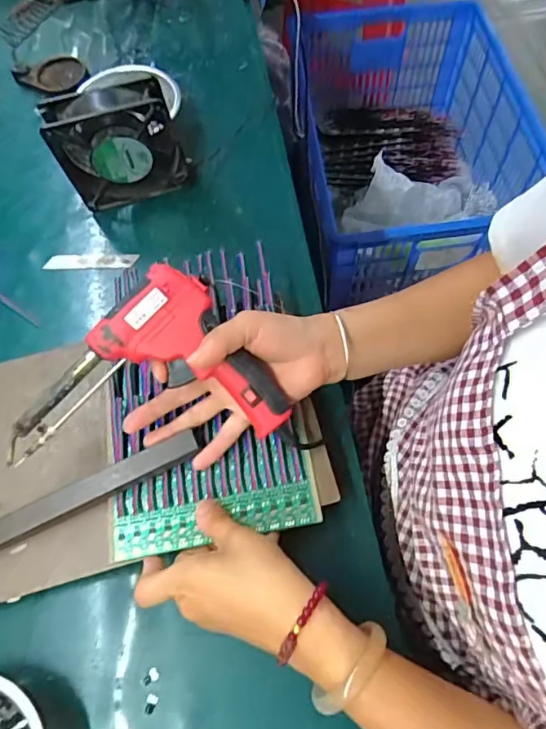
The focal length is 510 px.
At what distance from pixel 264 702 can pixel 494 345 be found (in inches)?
12.11

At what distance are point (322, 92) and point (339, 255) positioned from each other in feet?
2.028

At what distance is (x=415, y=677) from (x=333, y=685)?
0.191 feet

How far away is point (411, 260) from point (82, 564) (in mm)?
801

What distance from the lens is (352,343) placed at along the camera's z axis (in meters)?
0.411

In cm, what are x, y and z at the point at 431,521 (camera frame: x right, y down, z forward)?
(10.6, 10.4, 33.9)

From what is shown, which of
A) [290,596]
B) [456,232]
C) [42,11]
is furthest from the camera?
[456,232]

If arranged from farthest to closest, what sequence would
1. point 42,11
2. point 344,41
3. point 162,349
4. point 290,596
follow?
1. point 344,41
2. point 42,11
3. point 162,349
4. point 290,596

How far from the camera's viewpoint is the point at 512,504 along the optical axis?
26.7 centimetres

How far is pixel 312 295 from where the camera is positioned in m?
0.547

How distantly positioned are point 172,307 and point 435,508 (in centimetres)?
23.1

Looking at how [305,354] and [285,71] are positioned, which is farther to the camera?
[285,71]

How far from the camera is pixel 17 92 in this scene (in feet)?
2.221

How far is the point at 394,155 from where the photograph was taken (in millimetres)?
1269

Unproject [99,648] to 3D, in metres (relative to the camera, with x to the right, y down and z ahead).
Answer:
(-0.135, 0.221, 0.416)

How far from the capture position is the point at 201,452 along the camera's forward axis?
1.361ft

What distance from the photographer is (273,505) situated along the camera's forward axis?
1.334 feet

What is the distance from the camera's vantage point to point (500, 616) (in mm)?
270

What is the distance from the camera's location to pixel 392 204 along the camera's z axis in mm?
1039

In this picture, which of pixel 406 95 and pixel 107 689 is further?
pixel 406 95

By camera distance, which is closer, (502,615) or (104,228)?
(502,615)

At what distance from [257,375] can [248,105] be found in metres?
0.406

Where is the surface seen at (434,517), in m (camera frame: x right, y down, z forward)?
(0.107, 0.100, 0.335)
